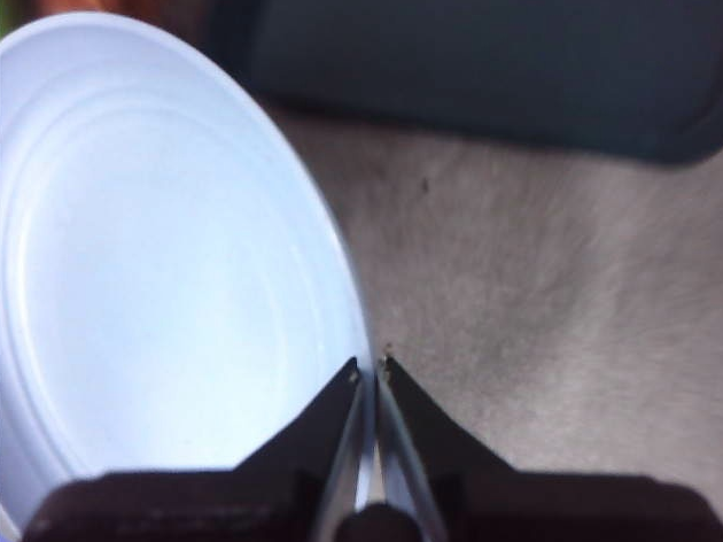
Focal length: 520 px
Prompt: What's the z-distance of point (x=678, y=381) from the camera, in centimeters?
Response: 20 centimeters.

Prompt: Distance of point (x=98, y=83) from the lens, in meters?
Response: 0.16 meters.

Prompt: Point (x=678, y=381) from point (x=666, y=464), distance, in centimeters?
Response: 3 centimeters.

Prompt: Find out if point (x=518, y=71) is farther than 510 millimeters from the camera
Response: No.

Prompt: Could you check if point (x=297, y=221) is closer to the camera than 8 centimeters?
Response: No.

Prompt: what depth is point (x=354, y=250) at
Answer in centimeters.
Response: 26 centimeters.

